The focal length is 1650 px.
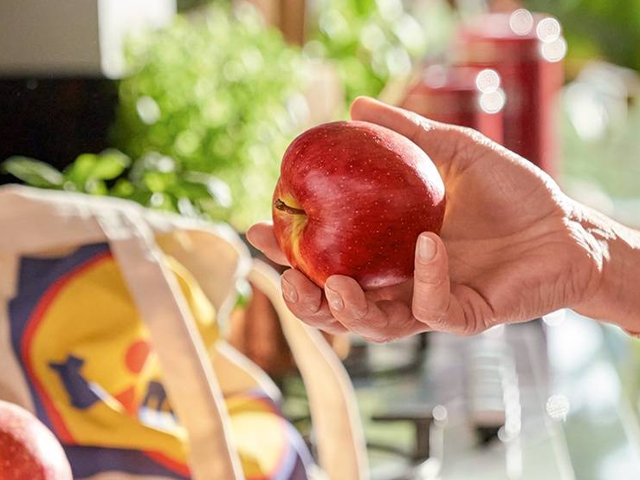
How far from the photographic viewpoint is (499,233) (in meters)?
1.04

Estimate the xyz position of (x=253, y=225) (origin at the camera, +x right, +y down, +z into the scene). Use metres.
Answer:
(-0.04, -0.01, 1.03)

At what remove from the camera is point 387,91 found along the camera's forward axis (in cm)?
235

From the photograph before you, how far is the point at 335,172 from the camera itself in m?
0.98

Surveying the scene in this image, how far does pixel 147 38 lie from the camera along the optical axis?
2027 millimetres

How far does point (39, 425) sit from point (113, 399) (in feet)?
0.61

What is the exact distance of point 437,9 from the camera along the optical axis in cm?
360

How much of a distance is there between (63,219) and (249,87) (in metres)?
0.66

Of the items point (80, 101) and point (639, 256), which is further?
point (80, 101)

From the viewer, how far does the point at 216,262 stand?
1.28 m

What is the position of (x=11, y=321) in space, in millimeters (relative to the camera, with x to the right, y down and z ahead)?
(-227, 60, 1225)

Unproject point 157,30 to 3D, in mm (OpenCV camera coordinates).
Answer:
(-198, -255, 2043)

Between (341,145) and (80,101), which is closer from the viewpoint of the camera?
(341,145)

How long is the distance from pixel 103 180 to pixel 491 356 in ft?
1.60

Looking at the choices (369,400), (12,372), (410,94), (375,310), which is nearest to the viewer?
(375,310)

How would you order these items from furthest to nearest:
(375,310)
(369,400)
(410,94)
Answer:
1. (410,94)
2. (369,400)
3. (375,310)

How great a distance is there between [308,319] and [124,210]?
273 mm

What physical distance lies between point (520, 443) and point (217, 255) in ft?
1.67

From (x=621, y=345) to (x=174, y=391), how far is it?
4.23 feet

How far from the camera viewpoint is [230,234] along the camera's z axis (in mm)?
1363

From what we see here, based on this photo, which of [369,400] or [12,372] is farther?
[369,400]

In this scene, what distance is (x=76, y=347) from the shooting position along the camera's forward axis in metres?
1.22

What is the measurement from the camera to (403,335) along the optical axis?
1.01 metres
